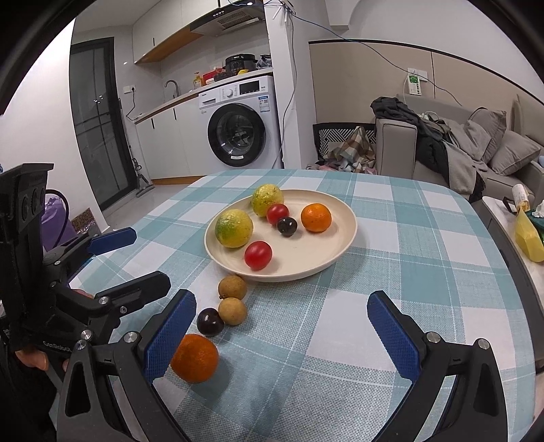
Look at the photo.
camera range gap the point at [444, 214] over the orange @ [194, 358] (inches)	7
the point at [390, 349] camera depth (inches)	3
